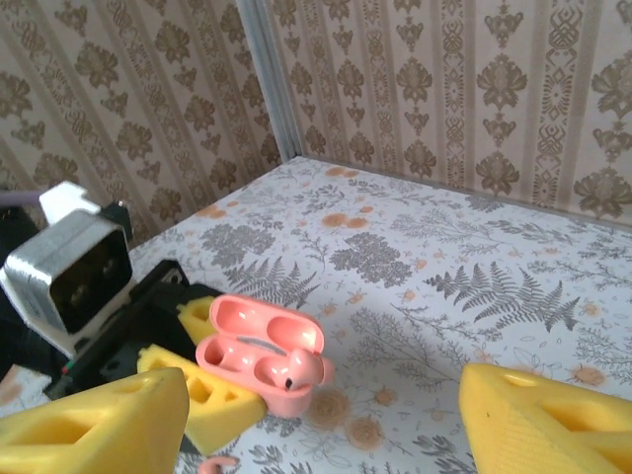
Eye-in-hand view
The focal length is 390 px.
Operator: distance gripper fingertips→the case at pixel (x=262, y=360)? Tell me briefly.
Robot: Looks like 4.0 in.
